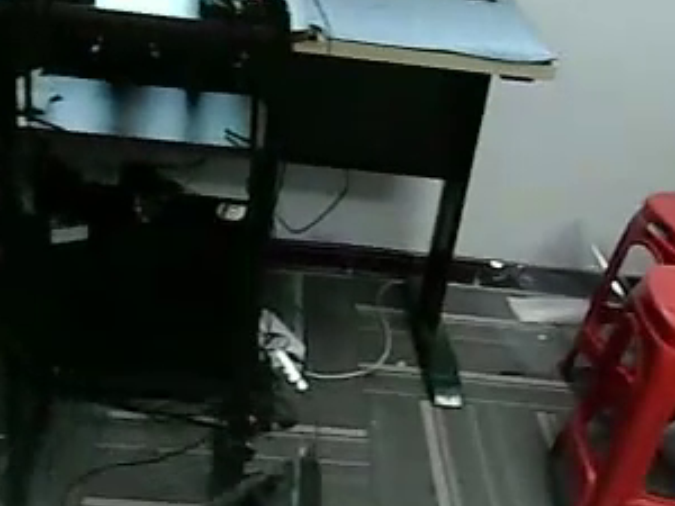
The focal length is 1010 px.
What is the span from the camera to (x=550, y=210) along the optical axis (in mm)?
2432

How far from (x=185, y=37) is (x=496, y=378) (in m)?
1.133

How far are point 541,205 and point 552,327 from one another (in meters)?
0.296

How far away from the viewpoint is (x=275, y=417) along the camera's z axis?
76.08 inches

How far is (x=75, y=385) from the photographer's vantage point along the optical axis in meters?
1.814

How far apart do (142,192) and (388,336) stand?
2.225 feet

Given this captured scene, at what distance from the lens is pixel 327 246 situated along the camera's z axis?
2437 millimetres

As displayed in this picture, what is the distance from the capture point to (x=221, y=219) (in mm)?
1841

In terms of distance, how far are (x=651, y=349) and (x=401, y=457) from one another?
0.518 metres

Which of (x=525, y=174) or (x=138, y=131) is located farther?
(x=525, y=174)

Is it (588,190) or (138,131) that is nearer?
(138,131)

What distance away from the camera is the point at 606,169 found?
2385 mm

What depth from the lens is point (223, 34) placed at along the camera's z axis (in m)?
1.276

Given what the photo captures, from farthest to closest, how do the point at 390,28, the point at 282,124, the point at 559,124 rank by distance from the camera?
1. the point at 559,124
2. the point at 390,28
3. the point at 282,124

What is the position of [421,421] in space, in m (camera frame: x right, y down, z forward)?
(0.166, 0.333, 1.977)

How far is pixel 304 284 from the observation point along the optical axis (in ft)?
7.849

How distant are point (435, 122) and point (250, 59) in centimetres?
77.1

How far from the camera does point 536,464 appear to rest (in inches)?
74.93

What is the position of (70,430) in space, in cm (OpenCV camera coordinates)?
(-48.4, 32.3, 184.4)

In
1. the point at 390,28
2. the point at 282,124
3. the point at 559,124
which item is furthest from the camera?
the point at 559,124

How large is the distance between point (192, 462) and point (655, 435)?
0.804m

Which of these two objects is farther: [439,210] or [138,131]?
[439,210]

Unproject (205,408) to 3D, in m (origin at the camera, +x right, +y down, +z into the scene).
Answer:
(-0.251, 0.296, 1.928)
